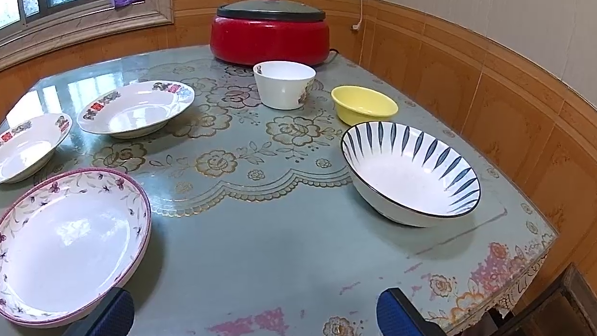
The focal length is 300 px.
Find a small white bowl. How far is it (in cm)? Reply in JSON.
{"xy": [283, 83], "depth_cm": 44.3}
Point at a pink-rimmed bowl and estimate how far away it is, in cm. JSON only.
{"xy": [72, 240], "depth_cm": 26.6}
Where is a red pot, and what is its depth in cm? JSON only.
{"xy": [262, 29], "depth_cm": 58.9}
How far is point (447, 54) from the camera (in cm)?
102.6
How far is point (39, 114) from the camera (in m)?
0.515
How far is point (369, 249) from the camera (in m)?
0.279
